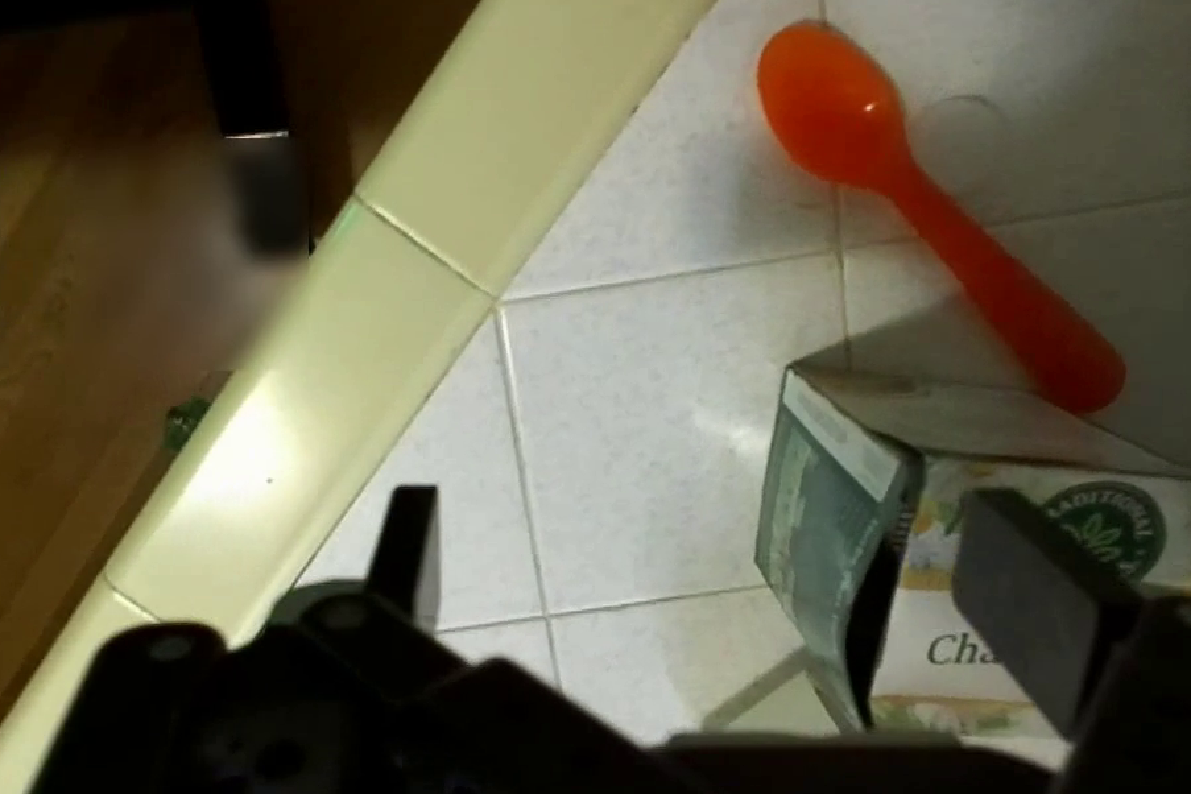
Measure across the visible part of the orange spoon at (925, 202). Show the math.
Physical span ≈ 15.8 cm
Edge pixels: (766, 44), (1117, 394)
Span in the image = √((1117 − 766)² + (394 − 44)²) = 496 px
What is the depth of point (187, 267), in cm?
122.2
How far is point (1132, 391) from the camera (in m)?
0.313
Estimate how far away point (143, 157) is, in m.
1.188
